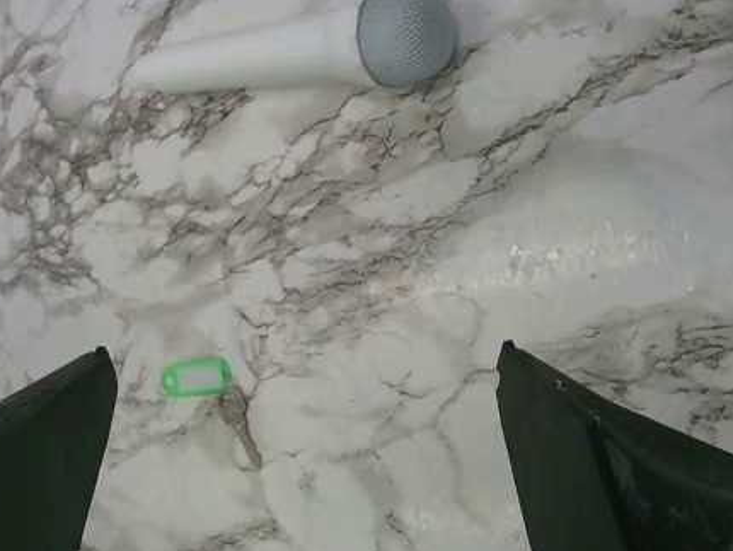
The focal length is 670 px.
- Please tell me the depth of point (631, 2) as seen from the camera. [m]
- 0.286 meters from the camera.
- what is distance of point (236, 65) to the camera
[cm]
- Looks like 38.2 centimeters.
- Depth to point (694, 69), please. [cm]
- I'd estimate 27.2 centimeters.
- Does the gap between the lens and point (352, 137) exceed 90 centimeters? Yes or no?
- No.
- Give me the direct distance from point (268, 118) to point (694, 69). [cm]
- Just about 23.3 centimeters.
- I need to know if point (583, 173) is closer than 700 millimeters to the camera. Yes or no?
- Yes.
